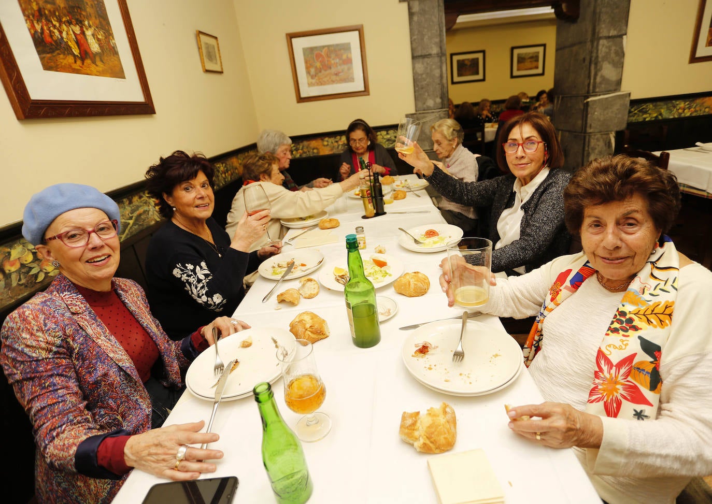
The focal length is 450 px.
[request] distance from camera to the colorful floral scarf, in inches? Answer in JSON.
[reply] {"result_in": 35}
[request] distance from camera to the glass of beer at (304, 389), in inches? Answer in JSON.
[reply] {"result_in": 32}
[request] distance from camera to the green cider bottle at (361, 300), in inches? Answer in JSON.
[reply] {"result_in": 41}
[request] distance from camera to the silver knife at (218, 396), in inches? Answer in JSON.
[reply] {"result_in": 36}
